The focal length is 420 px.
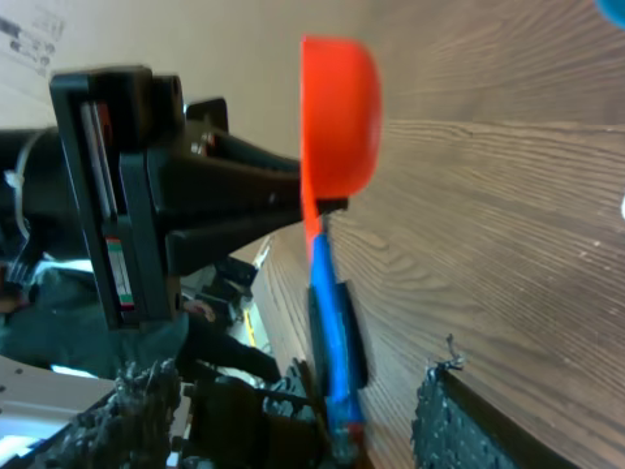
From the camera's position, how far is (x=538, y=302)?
0.31 metres

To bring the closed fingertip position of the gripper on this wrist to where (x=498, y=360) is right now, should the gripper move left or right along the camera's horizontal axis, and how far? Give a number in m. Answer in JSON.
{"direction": "right", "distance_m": 0.142}

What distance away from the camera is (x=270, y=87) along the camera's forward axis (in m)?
0.88

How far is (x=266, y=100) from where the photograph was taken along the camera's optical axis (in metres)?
0.88

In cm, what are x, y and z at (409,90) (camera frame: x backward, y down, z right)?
(-61.9, -21.0, 14.1)

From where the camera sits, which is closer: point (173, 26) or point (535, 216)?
point (535, 216)

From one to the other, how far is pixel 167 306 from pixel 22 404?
283 millimetres

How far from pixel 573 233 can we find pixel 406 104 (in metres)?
0.36

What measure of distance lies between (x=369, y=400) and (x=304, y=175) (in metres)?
0.35

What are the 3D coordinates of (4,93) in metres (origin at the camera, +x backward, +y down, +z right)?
(-0.717, -0.246, -0.537)

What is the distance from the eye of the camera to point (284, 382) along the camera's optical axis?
0.56 meters

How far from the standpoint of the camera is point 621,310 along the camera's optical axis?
257 mm

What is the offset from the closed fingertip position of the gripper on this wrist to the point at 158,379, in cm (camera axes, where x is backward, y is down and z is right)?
(1.4, -0.6, -2.7)

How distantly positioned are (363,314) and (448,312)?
0.14 meters

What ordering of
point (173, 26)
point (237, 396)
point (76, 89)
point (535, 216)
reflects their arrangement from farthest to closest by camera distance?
point (173, 26), point (237, 396), point (535, 216), point (76, 89)

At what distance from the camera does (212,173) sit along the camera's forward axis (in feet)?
0.49

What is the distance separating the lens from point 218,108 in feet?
0.78

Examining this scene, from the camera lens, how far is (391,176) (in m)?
0.57

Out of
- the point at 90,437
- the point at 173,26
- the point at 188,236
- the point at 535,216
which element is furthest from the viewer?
the point at 173,26

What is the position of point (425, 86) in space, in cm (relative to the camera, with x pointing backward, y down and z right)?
(-57.7, -20.1, 15.3)

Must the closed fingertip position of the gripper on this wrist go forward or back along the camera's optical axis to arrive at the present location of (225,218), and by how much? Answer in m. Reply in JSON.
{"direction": "forward", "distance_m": 0.066}

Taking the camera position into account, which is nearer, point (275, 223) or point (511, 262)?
point (275, 223)

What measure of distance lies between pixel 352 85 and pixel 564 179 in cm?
26.0

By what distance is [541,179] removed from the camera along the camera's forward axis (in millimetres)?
346

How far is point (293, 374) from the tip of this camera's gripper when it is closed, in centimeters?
47.2

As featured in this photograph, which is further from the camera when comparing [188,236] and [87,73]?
[188,236]
